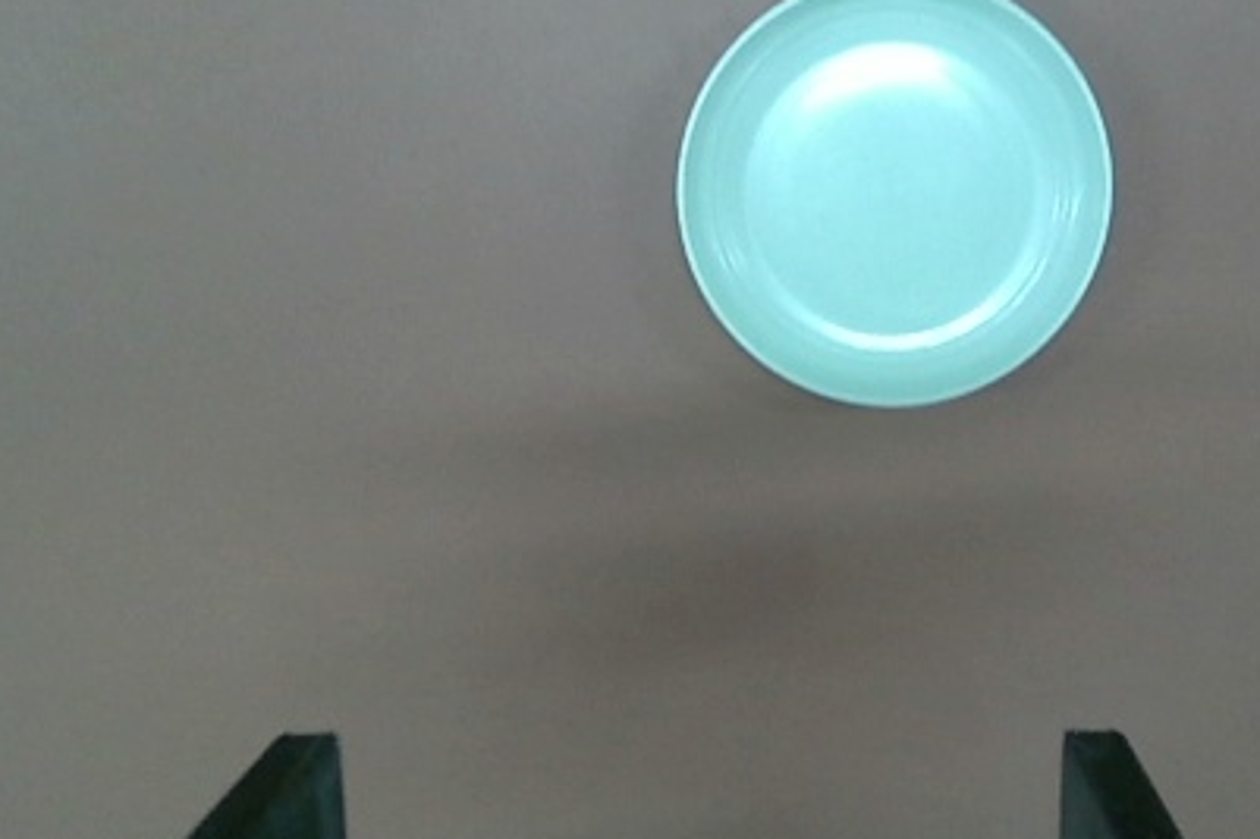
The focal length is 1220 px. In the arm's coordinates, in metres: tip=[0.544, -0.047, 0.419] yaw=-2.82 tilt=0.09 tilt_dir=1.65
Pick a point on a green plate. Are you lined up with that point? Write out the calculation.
Green plate: at (893, 183)
Where the gripper would land: (780, 272)
Gap right in the picture ≈ 0.054 m
Gap up in the picture ≈ 0.040 m
Picture right, in the arm's axes = (cos(yaw), sin(yaw)) = (cos(-2.82), sin(-2.82)) = (-0.949, -0.316)
Picture up, in the arm's axes = (-sin(yaw), cos(yaw)) = (0.316, -0.949)
Move = gap right × picture right + gap up × picture up = 0.054 × (-0.949, -0.316) + 0.040 × (0.316, -0.949) = (-0.039, -0.055) m
Target = tip + move = (0.544, -0.047) + (-0.039, -0.055) = (0.505, -0.102) m
Distance to move = √((-0.039)² + (-0.055)²) = 0.067 m
Lined up (within 0.02 m)? 0.067 ≥ 0.02, so no
